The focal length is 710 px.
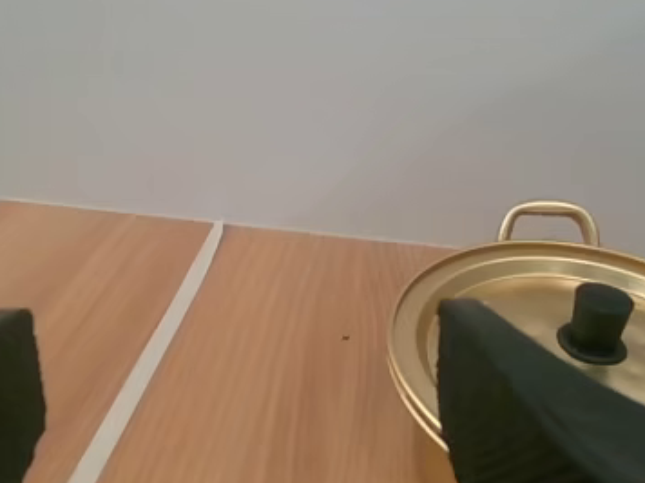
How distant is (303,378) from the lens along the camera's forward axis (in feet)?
1.27

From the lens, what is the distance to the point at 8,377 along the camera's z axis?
0.360 ft

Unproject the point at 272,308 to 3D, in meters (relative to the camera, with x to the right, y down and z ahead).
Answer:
(-0.031, 0.041, 0.443)

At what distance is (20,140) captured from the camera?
52.8cm

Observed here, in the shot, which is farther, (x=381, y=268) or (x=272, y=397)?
(x=381, y=268)

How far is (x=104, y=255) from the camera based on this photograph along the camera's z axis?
49.0 cm

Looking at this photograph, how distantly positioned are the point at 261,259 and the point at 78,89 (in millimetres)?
180

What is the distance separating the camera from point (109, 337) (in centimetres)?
41.1

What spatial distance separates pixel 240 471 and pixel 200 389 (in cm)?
6.0

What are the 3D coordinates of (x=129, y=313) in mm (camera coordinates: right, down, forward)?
(-117, 43, 433)

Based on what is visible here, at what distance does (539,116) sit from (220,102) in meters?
0.22

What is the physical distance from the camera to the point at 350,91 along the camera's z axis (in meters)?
0.47

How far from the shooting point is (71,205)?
0.55m

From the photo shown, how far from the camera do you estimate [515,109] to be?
45.7cm

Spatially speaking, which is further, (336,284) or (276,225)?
(276,225)

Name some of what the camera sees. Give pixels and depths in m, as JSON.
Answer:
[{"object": "black knob", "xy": [593, 319], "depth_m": 0.278}]

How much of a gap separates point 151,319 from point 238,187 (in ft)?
0.43

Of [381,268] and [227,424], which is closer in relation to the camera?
[227,424]
